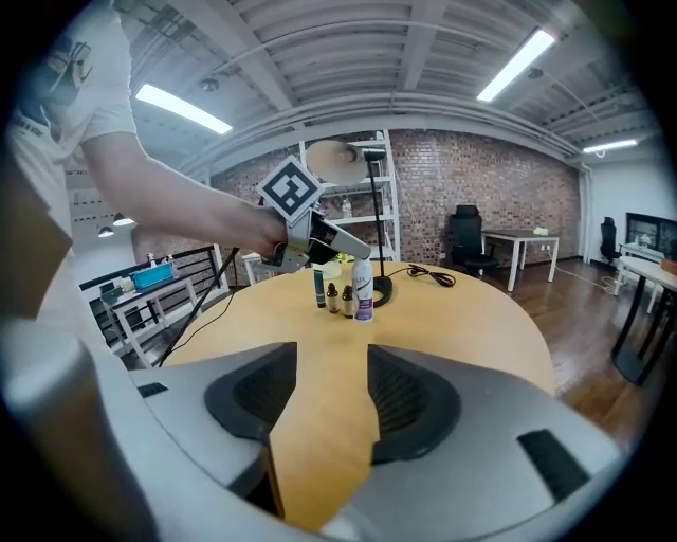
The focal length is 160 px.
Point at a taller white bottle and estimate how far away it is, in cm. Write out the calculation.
Location: (364, 289)
Edges: (362, 259), (362, 322)
Apparent span = 322 − 259 = 63 px
True span ≈ 11.6 cm
Depth = focal length × true span ÷ apparent span = 160 × 11.6 ÷ 63 = 29.5 cm
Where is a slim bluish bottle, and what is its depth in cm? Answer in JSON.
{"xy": [316, 286], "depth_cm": 44.5}
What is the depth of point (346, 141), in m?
2.106
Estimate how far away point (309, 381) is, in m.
0.219
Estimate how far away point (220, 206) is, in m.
0.173
